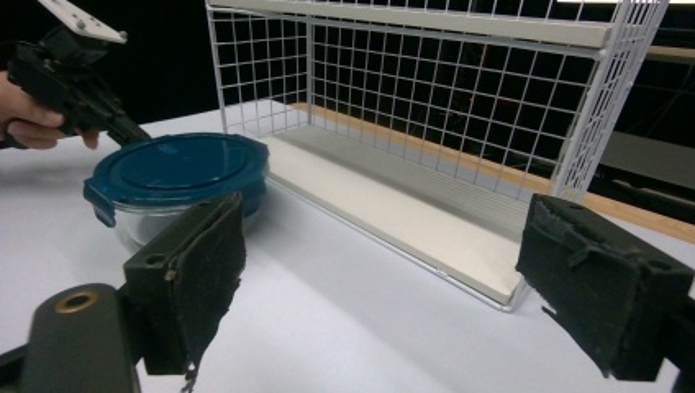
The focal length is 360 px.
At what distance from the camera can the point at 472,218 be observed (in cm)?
36.0

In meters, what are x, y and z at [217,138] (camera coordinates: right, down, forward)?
(-0.136, -0.063, 0.376)

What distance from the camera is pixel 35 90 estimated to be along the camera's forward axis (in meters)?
0.327

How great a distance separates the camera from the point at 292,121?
638mm

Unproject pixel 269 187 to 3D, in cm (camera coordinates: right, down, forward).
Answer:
(-9.1, -1.2, 42.6)

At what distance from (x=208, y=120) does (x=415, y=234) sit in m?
0.456

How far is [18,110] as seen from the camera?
338 millimetres

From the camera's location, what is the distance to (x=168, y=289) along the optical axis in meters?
0.062

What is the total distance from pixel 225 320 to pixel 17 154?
435 mm

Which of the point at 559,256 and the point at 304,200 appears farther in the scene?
the point at 304,200

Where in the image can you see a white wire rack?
(410,99)

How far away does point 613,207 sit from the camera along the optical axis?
0.438 m

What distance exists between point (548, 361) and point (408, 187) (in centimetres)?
22.1

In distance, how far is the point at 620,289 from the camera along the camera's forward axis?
66 mm

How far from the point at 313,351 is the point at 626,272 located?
20.6cm

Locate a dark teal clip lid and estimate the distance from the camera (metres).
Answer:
(176,172), 0.312 metres

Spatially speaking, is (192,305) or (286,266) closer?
(192,305)

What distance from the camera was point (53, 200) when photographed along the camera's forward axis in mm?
379
